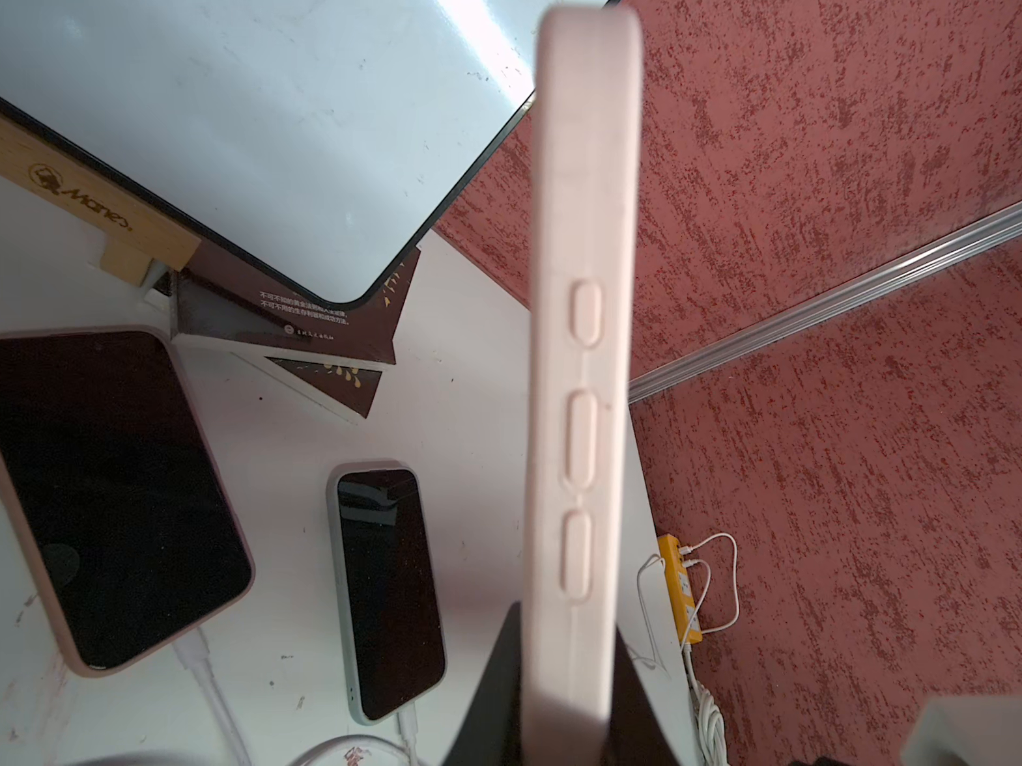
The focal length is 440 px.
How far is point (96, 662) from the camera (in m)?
0.18
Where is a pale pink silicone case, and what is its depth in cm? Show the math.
Position in the image: (587, 108)
Opposite edges: (530, 385), (626, 387)
Size in pixels = sqrt((626 - 530)^2 + (387 - 385)^2) = 96 px
True size: about 1.1 cm
Distance = focal length * true size / size in pixels = 440 * 1.1 / 96 = 5.0 cm
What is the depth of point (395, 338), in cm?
41.6
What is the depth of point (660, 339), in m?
0.86
